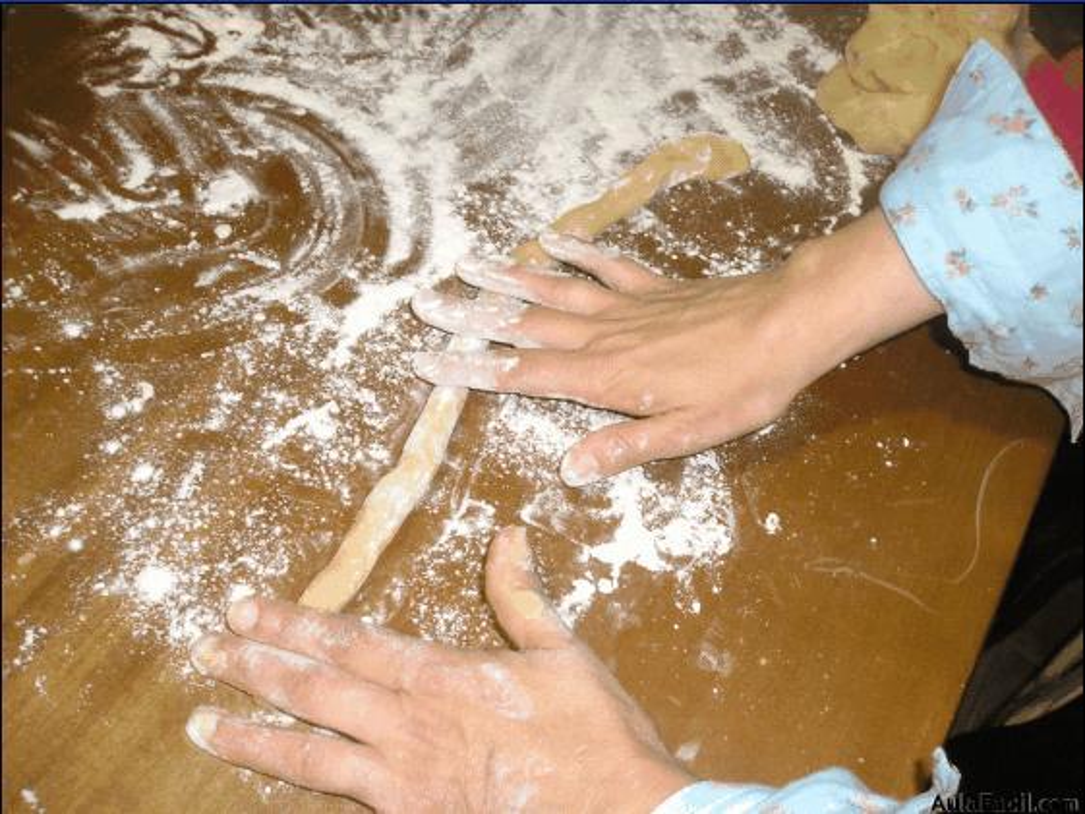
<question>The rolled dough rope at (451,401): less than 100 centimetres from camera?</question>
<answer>yes</answer>
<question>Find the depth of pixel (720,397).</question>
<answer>about 54.4 centimetres</answer>
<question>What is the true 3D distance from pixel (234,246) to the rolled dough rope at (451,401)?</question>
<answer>about 13.3 centimetres</answer>
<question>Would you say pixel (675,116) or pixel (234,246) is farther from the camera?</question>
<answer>pixel (675,116)</answer>
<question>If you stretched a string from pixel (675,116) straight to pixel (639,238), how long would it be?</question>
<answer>about 9.8 centimetres</answer>
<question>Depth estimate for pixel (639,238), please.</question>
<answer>about 61.6 centimetres</answer>
